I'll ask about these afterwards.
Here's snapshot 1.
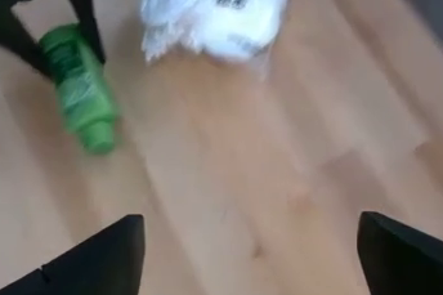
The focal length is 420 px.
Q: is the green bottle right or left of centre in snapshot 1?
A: Left.
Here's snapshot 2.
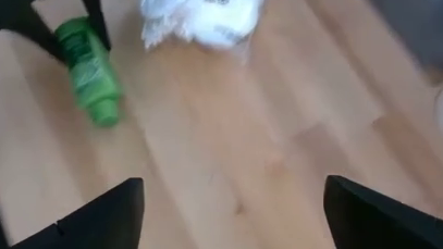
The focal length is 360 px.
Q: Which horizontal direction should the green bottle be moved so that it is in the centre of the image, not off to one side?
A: Right.
